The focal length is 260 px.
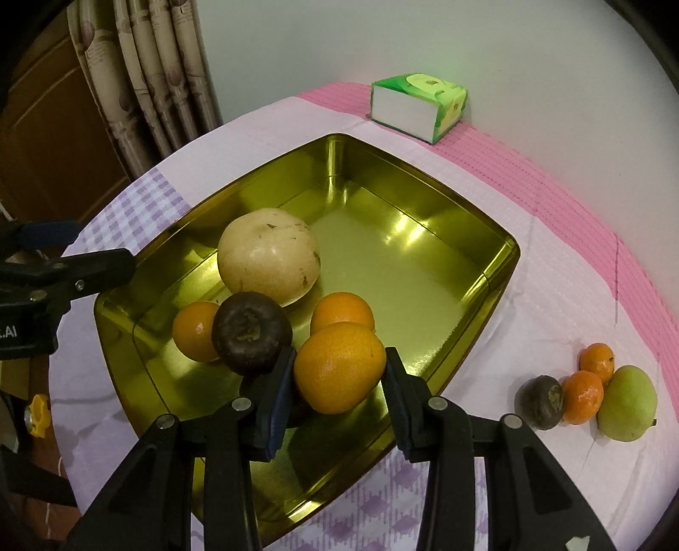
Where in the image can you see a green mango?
(627, 402)

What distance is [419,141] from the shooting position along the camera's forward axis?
0.275 metres

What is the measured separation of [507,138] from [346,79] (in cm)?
32.1

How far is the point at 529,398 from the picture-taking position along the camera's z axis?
12.2 centimetres

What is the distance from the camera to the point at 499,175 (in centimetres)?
25.2

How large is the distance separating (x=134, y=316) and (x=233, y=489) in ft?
0.556

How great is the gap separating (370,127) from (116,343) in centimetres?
34.3

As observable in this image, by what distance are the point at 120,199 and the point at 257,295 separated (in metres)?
0.283

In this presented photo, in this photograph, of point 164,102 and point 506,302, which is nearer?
point 506,302

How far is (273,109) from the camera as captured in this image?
1.052 feet

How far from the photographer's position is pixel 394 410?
0.275 ft

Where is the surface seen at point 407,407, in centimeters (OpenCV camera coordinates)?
(2.3, 3.9, 7.6)

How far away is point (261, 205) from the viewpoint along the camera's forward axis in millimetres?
193

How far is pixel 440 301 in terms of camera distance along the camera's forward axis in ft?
0.560

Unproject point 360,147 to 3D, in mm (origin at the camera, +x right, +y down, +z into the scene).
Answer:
(19, -112, 188)

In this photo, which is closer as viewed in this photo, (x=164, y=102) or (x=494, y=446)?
(x=494, y=446)

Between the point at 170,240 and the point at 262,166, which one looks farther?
the point at 262,166

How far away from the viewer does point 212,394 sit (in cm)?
13.9
